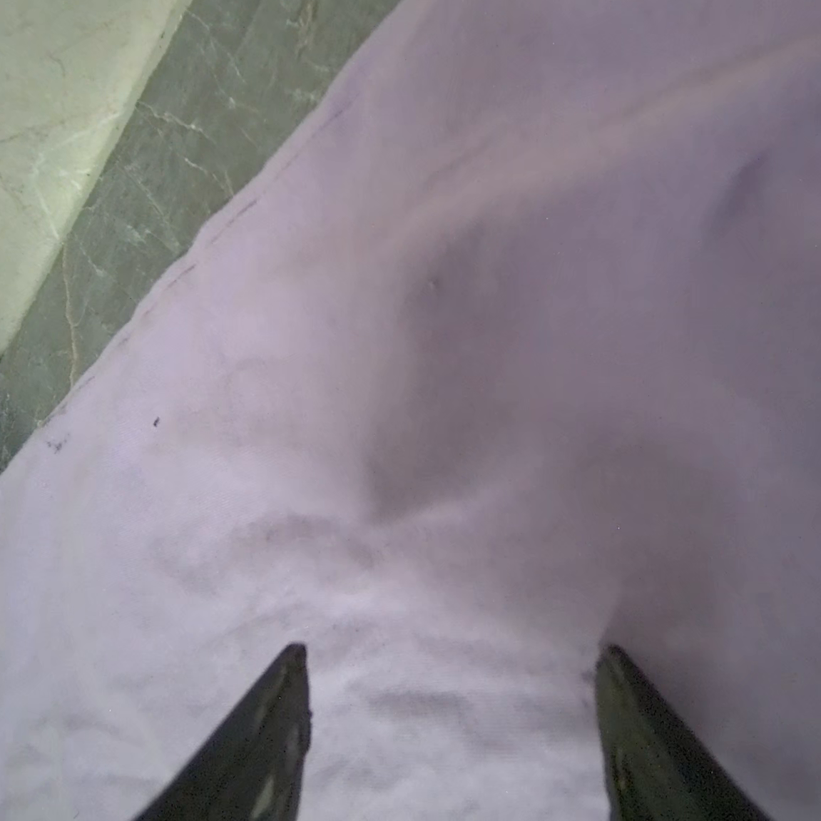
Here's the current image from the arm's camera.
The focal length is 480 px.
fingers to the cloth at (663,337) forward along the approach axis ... 2.1 centimeters
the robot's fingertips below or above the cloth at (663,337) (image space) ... below
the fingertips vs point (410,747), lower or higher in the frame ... higher
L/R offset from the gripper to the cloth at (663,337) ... 4.0 centimeters right
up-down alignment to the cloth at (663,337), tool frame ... 5.6 centimeters up
